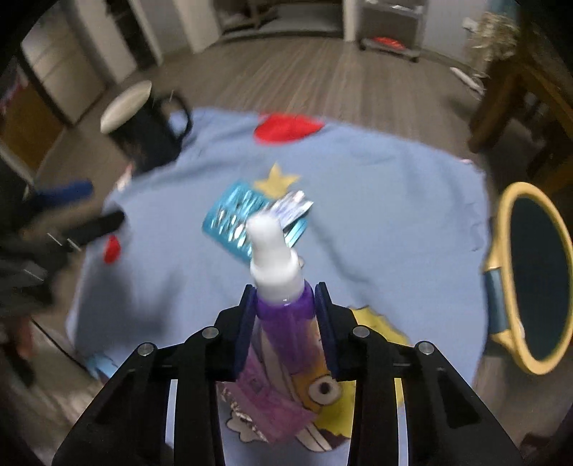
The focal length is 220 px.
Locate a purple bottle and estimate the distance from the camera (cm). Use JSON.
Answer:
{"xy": [283, 315], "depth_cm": 10.3}

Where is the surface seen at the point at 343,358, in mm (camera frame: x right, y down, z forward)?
(20, 42, 67)

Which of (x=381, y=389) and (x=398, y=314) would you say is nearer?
(x=381, y=389)

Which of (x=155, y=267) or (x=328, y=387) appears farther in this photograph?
(x=155, y=267)

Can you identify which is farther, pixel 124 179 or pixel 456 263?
pixel 124 179

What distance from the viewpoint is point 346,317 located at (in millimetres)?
88

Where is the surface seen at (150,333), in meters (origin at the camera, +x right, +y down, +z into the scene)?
(-0.144, 0.102, 0.184)

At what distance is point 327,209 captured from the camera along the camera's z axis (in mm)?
213

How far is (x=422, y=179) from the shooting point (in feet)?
0.69

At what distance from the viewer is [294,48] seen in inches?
35.42

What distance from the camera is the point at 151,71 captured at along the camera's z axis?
3.934ft

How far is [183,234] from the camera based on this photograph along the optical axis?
0.740 feet

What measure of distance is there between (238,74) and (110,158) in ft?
2.32

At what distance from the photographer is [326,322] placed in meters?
0.09

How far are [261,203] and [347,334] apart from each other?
167mm

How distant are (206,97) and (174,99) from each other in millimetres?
733

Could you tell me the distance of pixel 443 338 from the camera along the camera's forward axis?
14.7cm

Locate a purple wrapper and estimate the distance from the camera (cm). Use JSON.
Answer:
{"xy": [267, 402], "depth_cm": 14.5}
